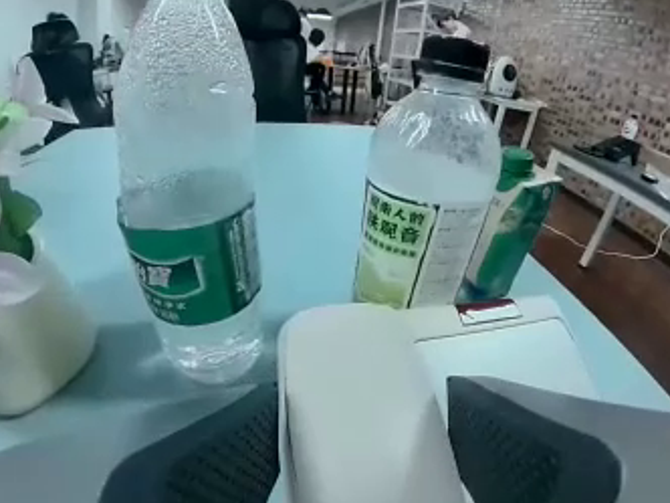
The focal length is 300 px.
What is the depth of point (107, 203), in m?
0.321
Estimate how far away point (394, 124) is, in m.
0.128
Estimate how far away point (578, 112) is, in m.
2.577
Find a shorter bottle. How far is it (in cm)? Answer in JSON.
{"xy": [436, 150], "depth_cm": 12.1}
